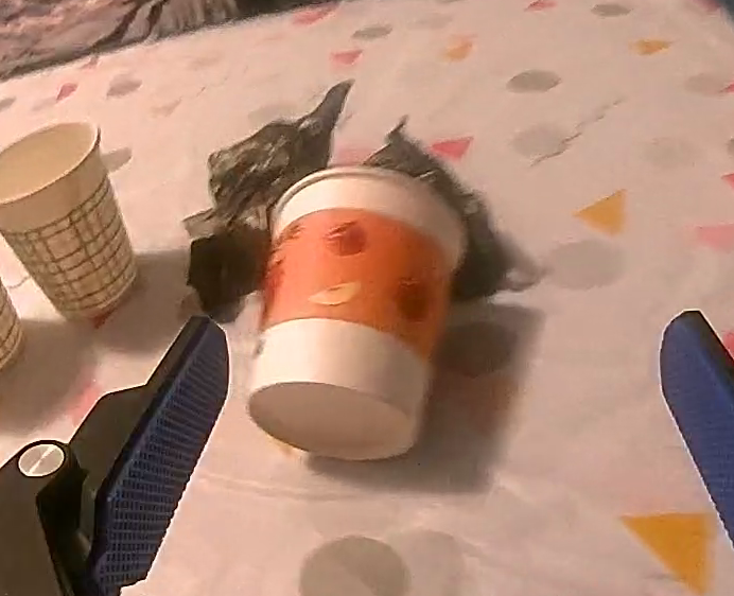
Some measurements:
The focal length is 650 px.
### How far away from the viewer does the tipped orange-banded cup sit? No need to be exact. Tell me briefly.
The depth is 196 mm.

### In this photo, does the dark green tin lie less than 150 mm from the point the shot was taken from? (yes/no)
The camera can't see the dark green tin from here.

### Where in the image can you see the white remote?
I don't see the white remote anywhere in the frame.

